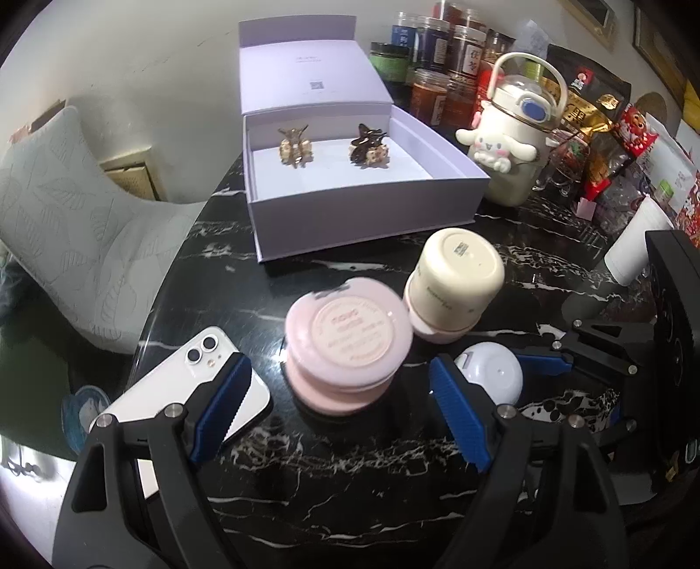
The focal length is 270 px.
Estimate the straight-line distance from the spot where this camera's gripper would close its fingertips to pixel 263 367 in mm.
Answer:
65

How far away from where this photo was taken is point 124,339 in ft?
1.455

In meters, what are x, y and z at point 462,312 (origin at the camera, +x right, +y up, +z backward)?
(0.069, -0.018, -0.142)

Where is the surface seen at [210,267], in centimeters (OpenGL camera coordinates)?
(-11.3, 1.1, -21.2)

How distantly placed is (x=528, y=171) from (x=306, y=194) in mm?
250

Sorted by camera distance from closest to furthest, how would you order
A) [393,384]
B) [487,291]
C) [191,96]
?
[487,291], [393,384], [191,96]

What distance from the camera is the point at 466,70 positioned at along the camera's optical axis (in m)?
0.335

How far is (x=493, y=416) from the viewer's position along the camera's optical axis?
6.8 centimetres

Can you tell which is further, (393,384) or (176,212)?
(176,212)

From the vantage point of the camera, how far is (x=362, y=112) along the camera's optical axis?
1.122ft

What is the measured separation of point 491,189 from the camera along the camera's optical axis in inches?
10.63

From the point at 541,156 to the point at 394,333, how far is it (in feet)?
0.907

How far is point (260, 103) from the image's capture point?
30.0cm

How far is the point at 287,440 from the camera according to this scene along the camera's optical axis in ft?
0.449

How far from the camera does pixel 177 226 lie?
64.5cm

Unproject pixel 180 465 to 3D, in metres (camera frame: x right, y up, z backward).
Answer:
(-0.041, -0.047, -0.047)

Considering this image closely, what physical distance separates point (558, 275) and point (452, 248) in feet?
0.650

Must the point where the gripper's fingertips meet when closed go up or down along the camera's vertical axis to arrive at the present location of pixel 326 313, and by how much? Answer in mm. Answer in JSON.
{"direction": "up", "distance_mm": 21}

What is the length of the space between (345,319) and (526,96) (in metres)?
0.278

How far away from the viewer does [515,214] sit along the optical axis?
288mm

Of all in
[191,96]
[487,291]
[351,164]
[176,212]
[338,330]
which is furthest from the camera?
[176,212]

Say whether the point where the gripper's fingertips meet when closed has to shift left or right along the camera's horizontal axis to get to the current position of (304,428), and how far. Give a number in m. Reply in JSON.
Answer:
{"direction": "left", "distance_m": 0.022}

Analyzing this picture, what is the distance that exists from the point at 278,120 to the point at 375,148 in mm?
141

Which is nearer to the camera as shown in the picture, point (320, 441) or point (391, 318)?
point (391, 318)

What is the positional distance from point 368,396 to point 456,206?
20.6cm

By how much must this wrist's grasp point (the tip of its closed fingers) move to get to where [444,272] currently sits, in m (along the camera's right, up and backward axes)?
(0.055, 0.039, -0.005)
